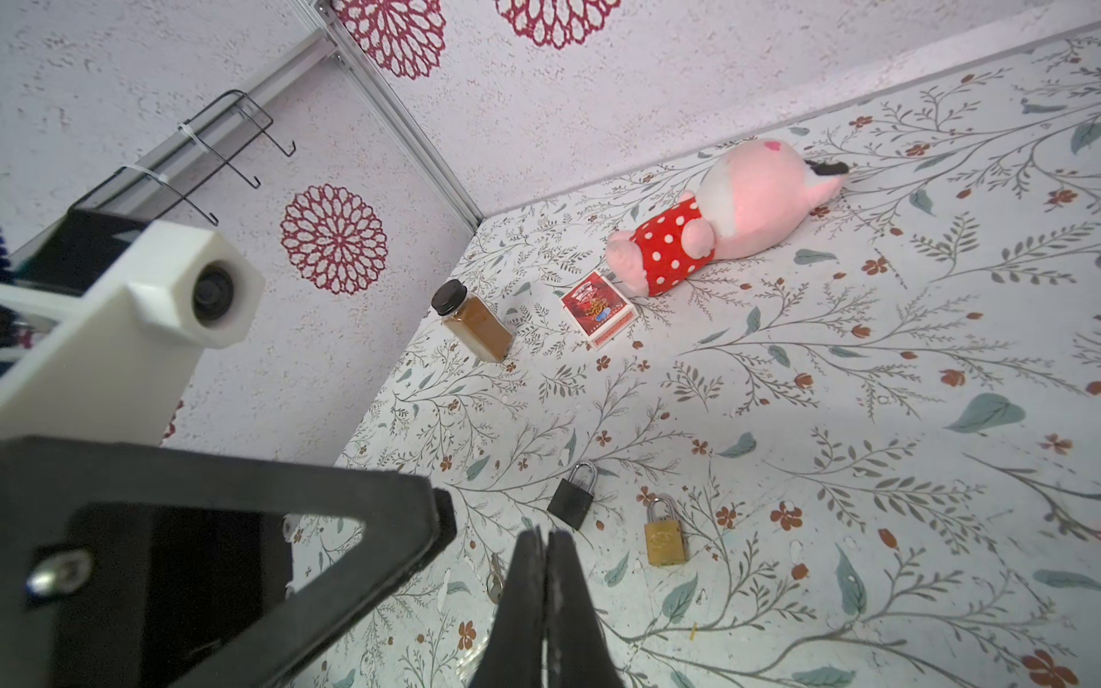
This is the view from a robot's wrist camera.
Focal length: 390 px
- Is the pink plush toy closer to the image's right edge than to its left edge?
- yes
- Suppose the image is rotated 180 degrees. Which of the spice jar or the pink plush toy would end up nearer the bottom edge?
- the pink plush toy
- If the pink plush toy tows the black padlock near (571, 500) behind it, which way is the pair heading in the image, right or left?
- right
- With zero at the image's left edge, would a horizontal ruler reading at the brass padlock near (663, 531) exceed one at the spice jar?
- yes
- The gripper is over the brass padlock near (663, 531) and must go to the spice jar. Which way across the image should it move, right or left?
- left
- With view-space z negative in front of the camera, would the brass padlock near (663, 531) or the spice jar have a z of smaller magnitude? Answer the spice jar or the brass padlock near (663, 531).
- the brass padlock
